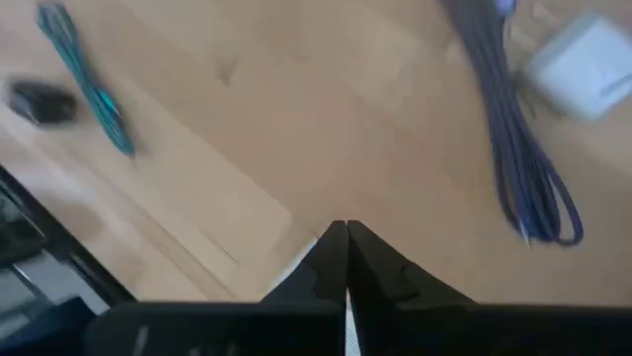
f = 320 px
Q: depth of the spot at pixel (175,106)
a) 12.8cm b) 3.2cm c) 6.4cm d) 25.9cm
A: d
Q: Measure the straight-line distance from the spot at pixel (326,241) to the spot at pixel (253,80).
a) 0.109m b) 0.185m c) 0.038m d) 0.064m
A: b
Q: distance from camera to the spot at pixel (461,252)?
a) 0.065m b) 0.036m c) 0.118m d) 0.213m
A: d
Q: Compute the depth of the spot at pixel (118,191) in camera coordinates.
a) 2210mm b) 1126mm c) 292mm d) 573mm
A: c
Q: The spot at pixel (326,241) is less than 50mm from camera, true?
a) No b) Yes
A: a
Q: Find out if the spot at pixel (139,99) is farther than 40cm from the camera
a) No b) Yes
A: a
